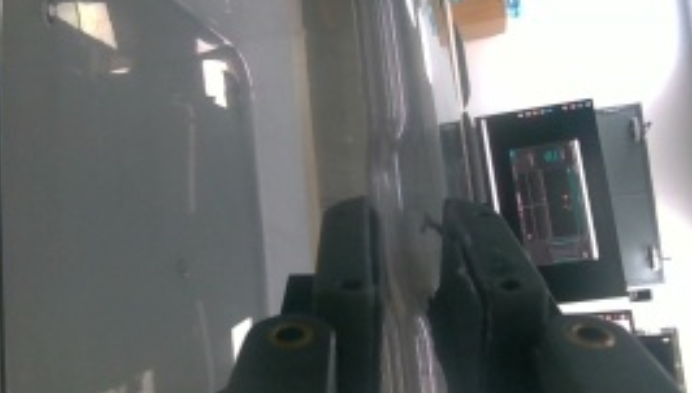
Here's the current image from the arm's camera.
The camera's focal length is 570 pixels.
Prompt: Identify the one closer to the camera: pixel (586, 147) or pixel (677, 334).
Response: pixel (586, 147)

Prompt: Identify the one closer to the camera: pixel (24, 352) or pixel (123, 183).
Response: pixel (24, 352)

Prompt: Identify the one closer to the camera: pixel (347, 126) or pixel (141, 144).
Response: pixel (347, 126)

Prompt: Checking: how far is pixel (586, 147) from pixel (680, 173)?
Response: approx. 248.2 centimeters

Prompt: Report the point-to-point distance between pixel (677, 334) and pixel (24, 352).
Response: approx. 427.9 centimeters

